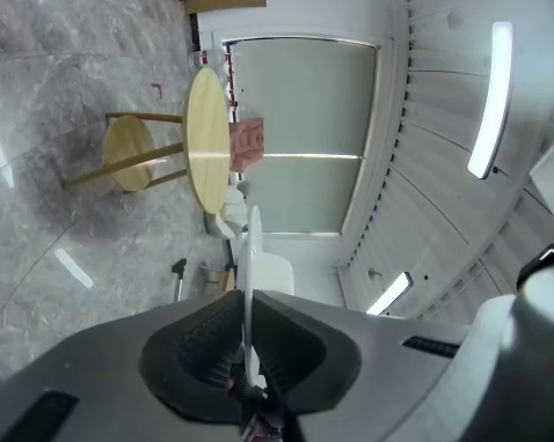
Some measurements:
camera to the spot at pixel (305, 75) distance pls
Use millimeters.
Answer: 1948 millimeters
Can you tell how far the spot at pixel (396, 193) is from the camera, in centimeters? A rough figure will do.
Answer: 248 centimeters
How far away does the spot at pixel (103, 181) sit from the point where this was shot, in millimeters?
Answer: 657 millimeters
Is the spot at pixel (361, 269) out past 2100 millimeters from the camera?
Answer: Yes
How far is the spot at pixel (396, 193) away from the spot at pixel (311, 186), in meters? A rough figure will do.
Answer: 1.38 meters
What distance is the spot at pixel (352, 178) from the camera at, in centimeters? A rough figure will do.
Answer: 301 centimeters
